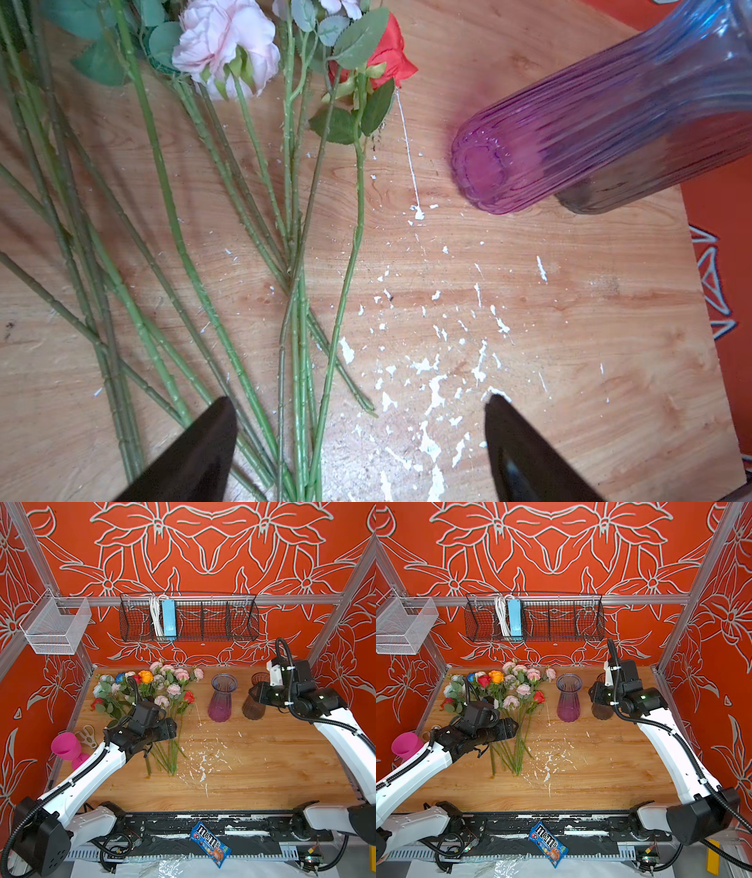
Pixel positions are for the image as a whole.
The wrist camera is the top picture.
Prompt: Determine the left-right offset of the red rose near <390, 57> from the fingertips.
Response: right by 1.2 in

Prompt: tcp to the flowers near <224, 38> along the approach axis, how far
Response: about 7.1 in

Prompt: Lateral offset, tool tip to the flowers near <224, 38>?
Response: left by 3.5 in

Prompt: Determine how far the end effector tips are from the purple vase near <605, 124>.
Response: about 10.2 in

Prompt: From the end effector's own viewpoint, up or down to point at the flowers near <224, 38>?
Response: up

